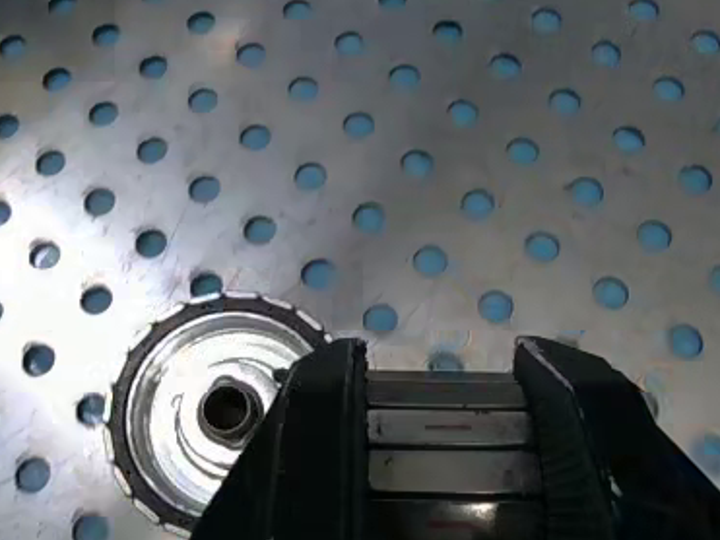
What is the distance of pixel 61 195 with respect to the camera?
161 millimetres

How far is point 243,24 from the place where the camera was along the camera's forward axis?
175 mm

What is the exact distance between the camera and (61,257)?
0.15m

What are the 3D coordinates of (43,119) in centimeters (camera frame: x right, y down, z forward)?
(-6.9, -3.3, 16.8)

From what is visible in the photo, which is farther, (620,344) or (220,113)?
(220,113)

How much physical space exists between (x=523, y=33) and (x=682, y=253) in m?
0.06

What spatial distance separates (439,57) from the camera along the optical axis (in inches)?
6.64

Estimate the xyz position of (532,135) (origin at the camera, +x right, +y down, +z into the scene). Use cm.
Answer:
(3.6, -2.8, 16.0)

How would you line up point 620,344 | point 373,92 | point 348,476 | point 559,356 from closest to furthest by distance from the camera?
point 348,476
point 559,356
point 620,344
point 373,92

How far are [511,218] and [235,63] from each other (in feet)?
0.23

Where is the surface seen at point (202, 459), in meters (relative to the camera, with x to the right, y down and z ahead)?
(-0.028, 0.034, 0.136)

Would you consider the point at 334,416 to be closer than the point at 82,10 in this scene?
Yes

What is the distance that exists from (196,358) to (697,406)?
0.302 ft

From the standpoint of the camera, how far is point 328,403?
0.252ft

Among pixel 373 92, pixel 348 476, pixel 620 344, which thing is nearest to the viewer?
pixel 348 476

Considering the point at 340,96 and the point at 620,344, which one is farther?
the point at 340,96

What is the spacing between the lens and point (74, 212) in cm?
15.9

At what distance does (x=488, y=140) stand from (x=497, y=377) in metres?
0.07

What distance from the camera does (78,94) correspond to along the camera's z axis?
17.1 centimetres

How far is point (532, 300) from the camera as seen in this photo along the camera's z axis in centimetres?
14.6

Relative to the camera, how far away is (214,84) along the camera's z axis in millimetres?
169

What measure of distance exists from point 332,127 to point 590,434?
0.349ft
